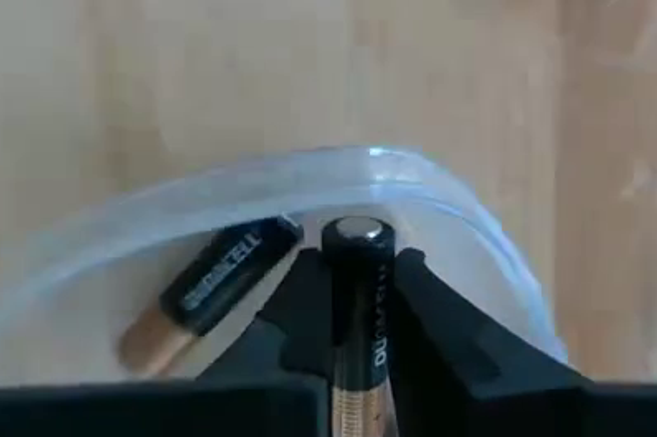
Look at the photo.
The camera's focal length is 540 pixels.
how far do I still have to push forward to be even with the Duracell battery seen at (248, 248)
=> 0.7 centimeters
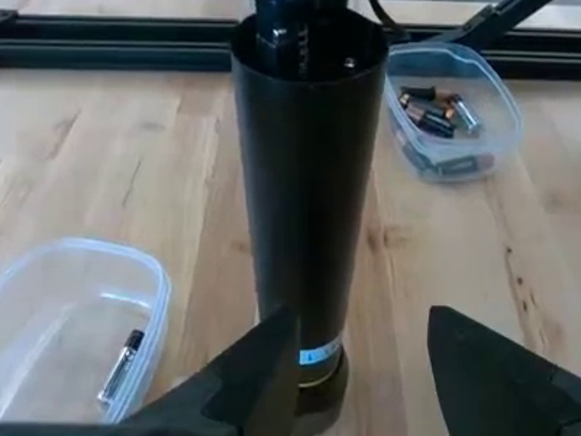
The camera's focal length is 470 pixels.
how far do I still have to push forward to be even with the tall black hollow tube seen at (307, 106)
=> 2.0 centimeters
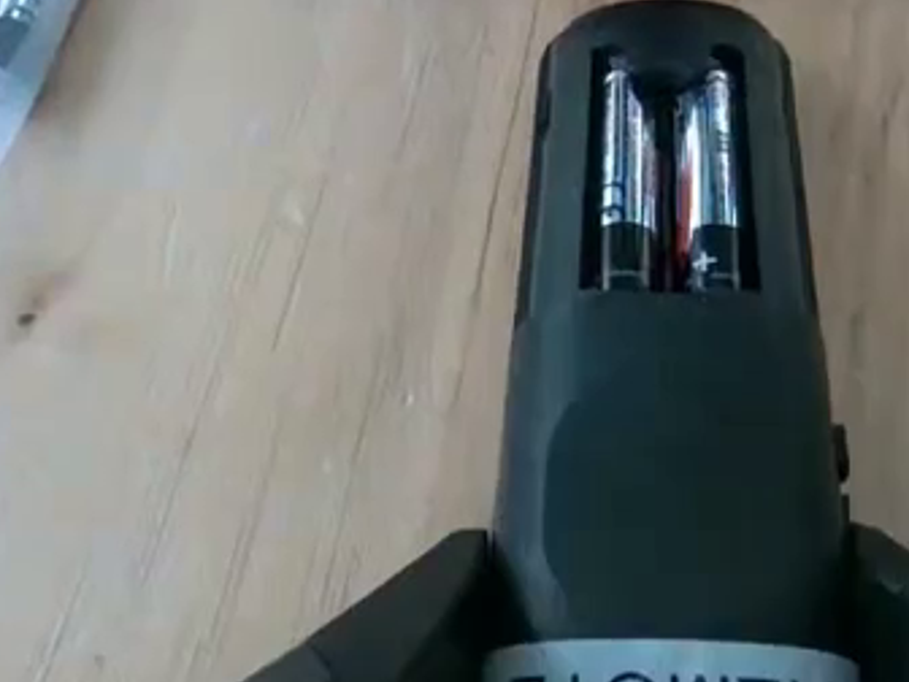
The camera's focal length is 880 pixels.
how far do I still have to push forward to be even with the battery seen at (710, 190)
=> 3.0 centimeters
